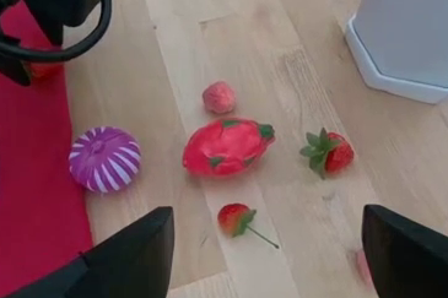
Q: In a list sorted by increasing x-coordinate, would an object exactly at the image centre come before or after the small red strawberry at [329, 152]?
A: Before
Q: If this photo were flipped top-to-bottom, would the small red strawberry at [329, 152] appear to the left or right of the pink ball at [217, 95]?
A: Right
Q: Using the usual image convention with the origin at the top-left corner, which has a greater row index: the small red strawberry at [329, 152] or the pink ball?
A: The small red strawberry
